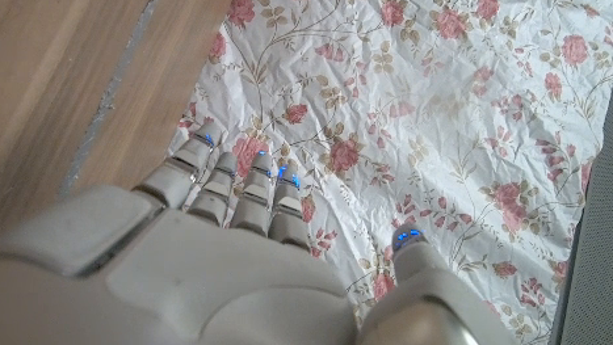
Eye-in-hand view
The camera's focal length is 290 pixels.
- Camera distance of point (605, 231)? Give it in cm. Leave out the unit.
= 71
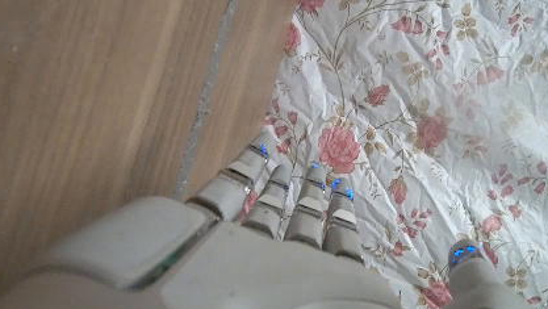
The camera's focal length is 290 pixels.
- Camera distance of point (104, 29)? Give it in cm. Leave out the unit.
= 16
